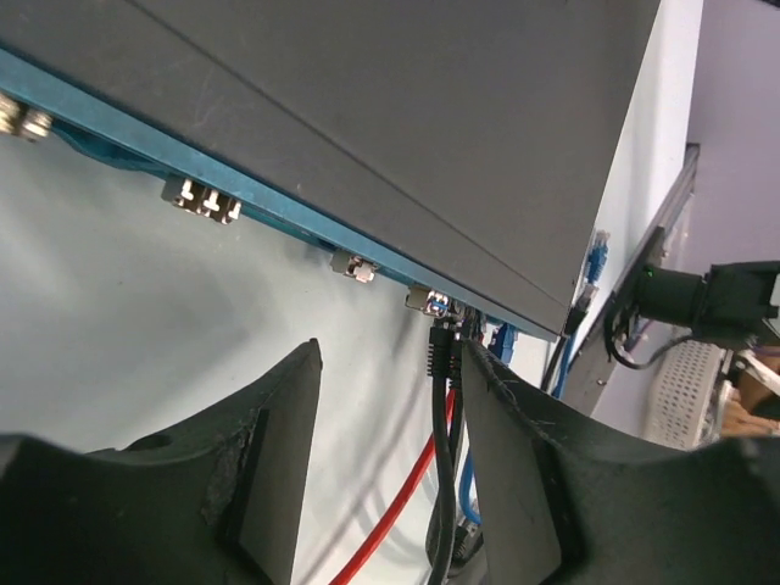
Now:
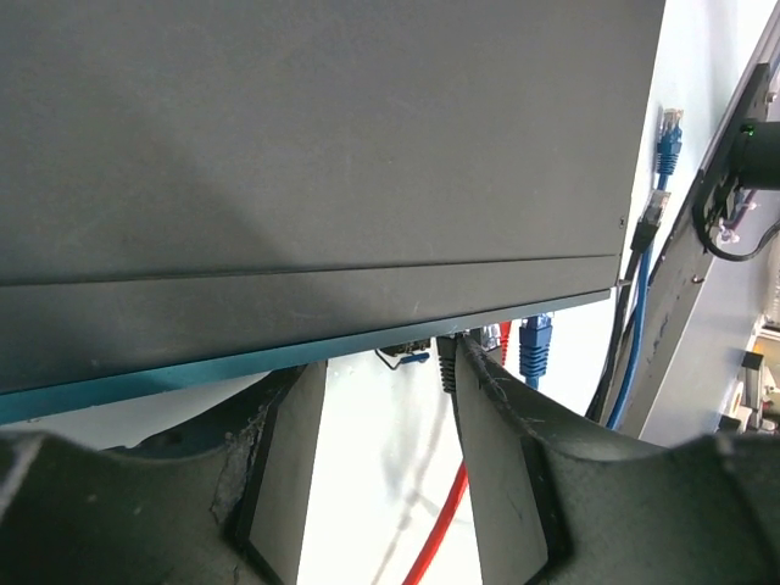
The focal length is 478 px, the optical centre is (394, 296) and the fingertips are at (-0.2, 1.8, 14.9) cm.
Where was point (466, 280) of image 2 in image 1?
[462, 253]
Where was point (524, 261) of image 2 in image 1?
[507, 268]
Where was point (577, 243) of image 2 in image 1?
[544, 281]
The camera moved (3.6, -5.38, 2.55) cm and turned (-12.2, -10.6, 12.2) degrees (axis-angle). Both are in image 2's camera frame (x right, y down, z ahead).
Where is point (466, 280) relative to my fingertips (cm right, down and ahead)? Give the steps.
Same point in image 1: (462, 253)
Lens distortion: small
Corrected for the turn = (462, 253) rotated by (12.2, 10.6, -12.2) degrees = (538, 118)
Disparity in y = 118 - 280 = -162 px
Pixels from centre = 118 - 296 = -178 px
Depth = (focal length · move down - pixels from centre · move ahead) / disparity = (478 · (-5.38) - (-178) · 2.55) / (-162) = (-2571.64 - (-453.9)) / (-162) = -2117.74 / (-162) = 13.1 cm
Right of the camera = (x - centre x) · depth / focal length = (466 - 394) · 13.1 / 478 = 2.0 cm
Down from the camera = (y - centre y) · depth / focal length = (280 - 296) · 13.1 / 478 = -0.4 cm
Offset = (right, down, depth) - fingertips = (2.0, -0.4, 13.1) - (-0.2, 1.8, 14.9) = (2.2, -2.2, -1.8) cm
If I closed now, would that point be between the fingertips? no
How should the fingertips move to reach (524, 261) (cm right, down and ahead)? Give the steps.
Same point in image 1: (507, 268)
Lens distortion: small
Corrected for the turn = (507, 268) rotated by (12.2, 10.6, -12.2) degrees = (592, 122)
Disparity in y = 122 - 261 = -139 px
Pixels from centre = 122 - 296 = -174 px
Depth = (focal length · move down - pixels from centre · move ahead) / disparity = (478 · (-5.38) - (-174) · 2.55) / (-139) = (-2571.64 - (-443.7)) / (-139) = -2127.94 / (-139) = 15.3 cm
Right of the camera = (x - centre x) · depth / focal length = (524 - 394) · 15.3 / 478 = 4.2 cm
Down from the camera = (y - centre y) · depth / focal length = (261 - 296) · 15.3 / 478 = -1.1 cm
Offset = (right, down, depth) - fingertips = (4.2, -1.1, 15.3) - (-0.2, 1.8, 14.9) = (4.4, -2.9, 0.4) cm
If I closed now, would that point be between the fingertips? no
